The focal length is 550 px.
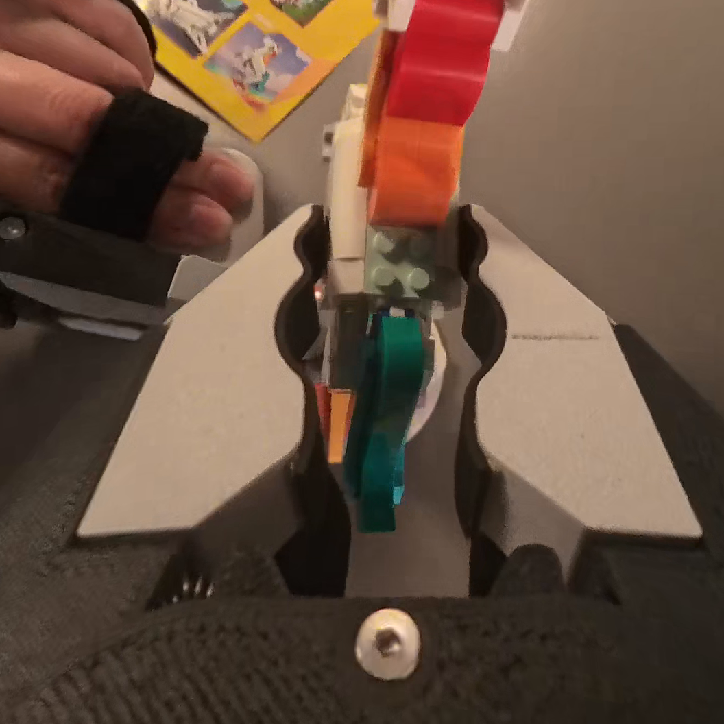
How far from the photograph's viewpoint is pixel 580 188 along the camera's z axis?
200 mm

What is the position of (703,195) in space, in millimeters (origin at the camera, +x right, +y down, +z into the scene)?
(130, -64, 193)

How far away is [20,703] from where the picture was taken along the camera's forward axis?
55 mm

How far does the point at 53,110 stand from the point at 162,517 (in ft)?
0.38

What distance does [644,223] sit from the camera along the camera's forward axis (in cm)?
19.5

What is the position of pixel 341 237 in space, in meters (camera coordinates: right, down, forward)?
(-0.004, -0.031, 0.127)

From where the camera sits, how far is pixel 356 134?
128 mm

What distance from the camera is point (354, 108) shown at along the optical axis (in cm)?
14.0

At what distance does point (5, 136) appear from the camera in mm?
140

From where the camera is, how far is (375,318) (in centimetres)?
13.0

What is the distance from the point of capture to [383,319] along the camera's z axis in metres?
0.12

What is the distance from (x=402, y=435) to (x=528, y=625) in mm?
76

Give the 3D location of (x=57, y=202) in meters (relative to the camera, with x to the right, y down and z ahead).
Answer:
(-0.078, -0.043, 0.143)

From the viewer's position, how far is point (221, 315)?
9.9cm
